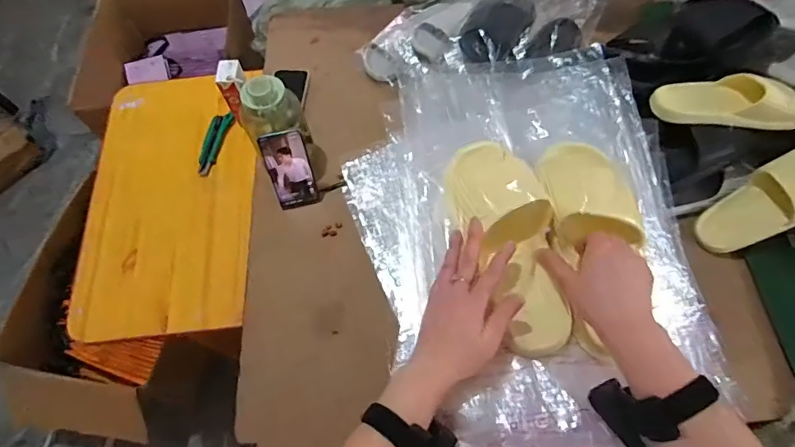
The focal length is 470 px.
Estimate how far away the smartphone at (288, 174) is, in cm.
84.8
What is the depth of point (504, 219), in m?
0.52
